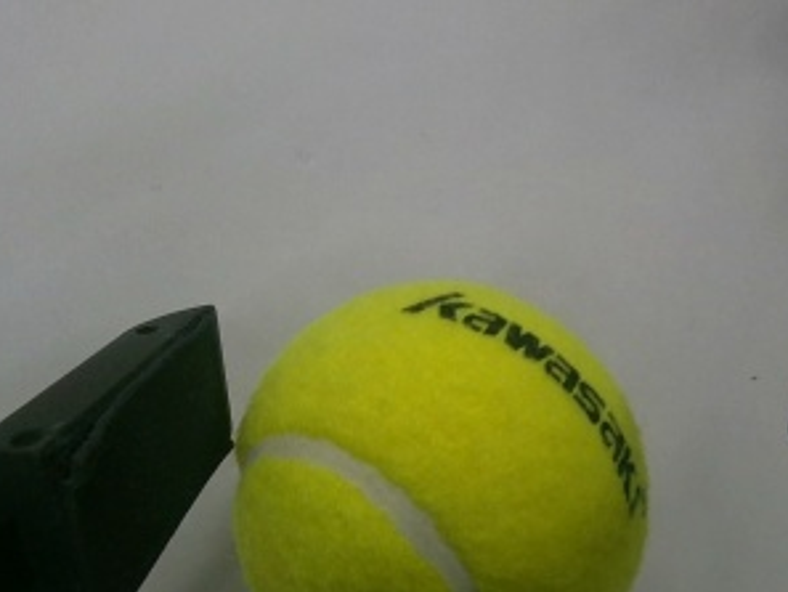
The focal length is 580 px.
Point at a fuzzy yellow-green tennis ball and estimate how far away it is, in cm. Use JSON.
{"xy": [441, 505], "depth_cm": 6.7}
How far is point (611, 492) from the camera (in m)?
0.075
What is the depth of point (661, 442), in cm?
14.8
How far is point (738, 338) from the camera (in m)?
0.168
